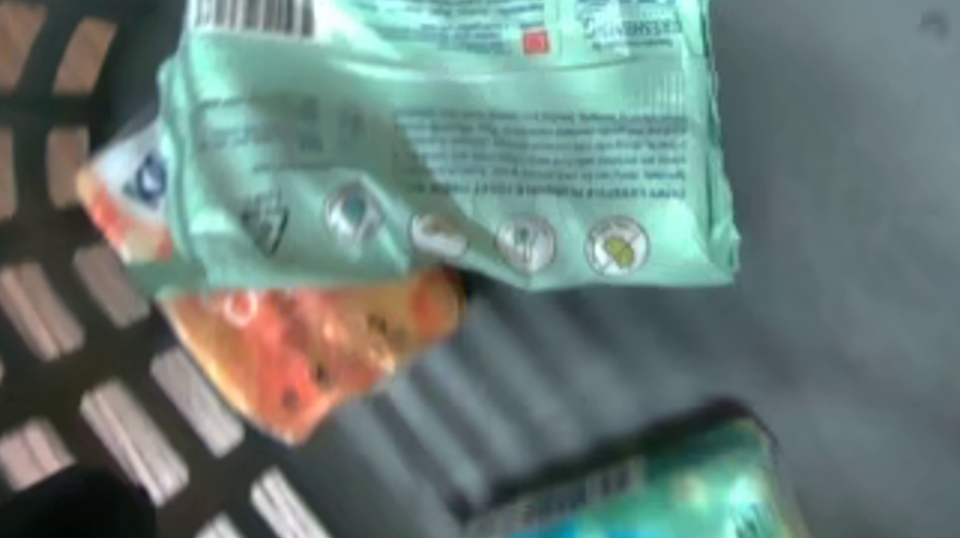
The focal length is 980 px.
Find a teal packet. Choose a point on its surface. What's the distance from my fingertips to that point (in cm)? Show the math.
Where the fingertips would meet: at (580, 525), depth ≈ 9.5 cm
Teal packet: at (438, 100), depth ≈ 19.5 cm
Forward = object depth - fingertip depth = 19.5 - 9.5 = 10.0 cm
Right of the fingertips ≈ -3.0 cm
Down from the fingertips ≈ -5.0 cm
Total distance = sqrt(forward^2 + right^2 + down^2) = sqrt(10.0^2 + (-3.0)^2 + (-5.0)^2) = 11.6 cm
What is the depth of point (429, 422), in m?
0.237
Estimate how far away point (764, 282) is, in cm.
22.8
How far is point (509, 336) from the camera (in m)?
0.234
